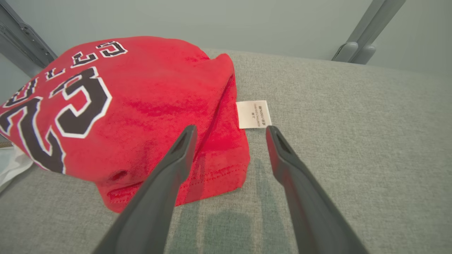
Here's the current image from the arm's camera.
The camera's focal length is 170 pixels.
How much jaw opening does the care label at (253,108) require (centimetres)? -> 2.9
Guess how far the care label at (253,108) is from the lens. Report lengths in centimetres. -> 16.1
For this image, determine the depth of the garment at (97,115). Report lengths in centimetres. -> 11.7
